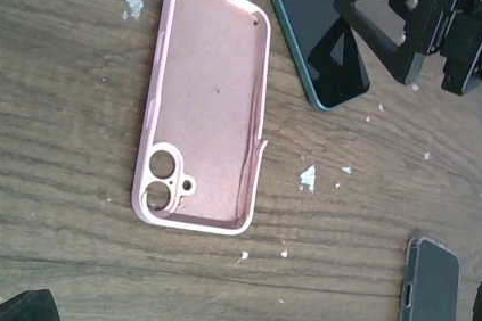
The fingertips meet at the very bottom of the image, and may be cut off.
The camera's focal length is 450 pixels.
- Distance of the pink phone case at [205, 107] from the lens?
- 271 mm
- How far is the pink phone case displaced sideways from the gripper fingers?
- 35 mm to the left
